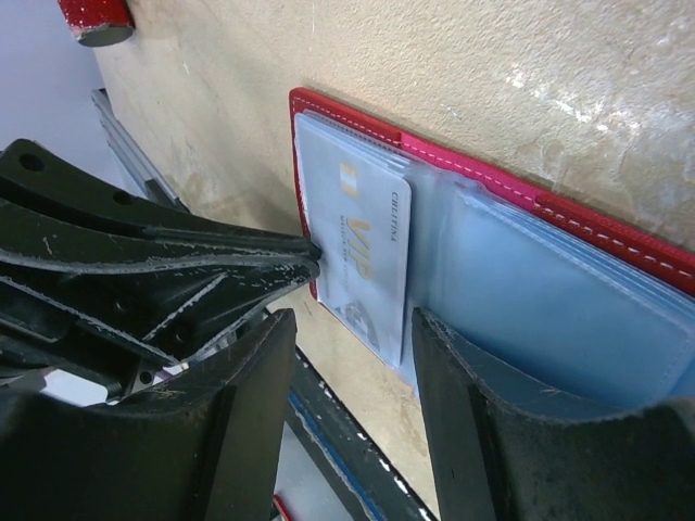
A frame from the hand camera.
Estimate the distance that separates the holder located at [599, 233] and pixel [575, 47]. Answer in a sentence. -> From the holder located at [599, 233] to pixel [575, 47] it is 3.6cm.
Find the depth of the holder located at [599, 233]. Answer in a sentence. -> The photo places the holder located at [599, 233] at a depth of 8.6cm.
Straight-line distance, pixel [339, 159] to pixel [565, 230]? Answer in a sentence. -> The distance separating pixel [339, 159] and pixel [565, 230] is roughly 7.3cm.
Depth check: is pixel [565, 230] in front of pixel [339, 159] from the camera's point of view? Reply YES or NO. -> YES
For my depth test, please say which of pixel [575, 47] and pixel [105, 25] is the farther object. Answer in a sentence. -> Of pixel [575, 47] and pixel [105, 25], the more distant from the viewpoint is pixel [105, 25].
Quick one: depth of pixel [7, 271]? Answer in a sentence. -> The estimated depth of pixel [7, 271] from the camera is 14.4cm.
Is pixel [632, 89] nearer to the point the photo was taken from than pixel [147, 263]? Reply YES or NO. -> YES
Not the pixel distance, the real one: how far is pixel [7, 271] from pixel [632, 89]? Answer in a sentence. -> Pixel [7, 271] and pixel [632, 89] sit about 18.4cm from each other.
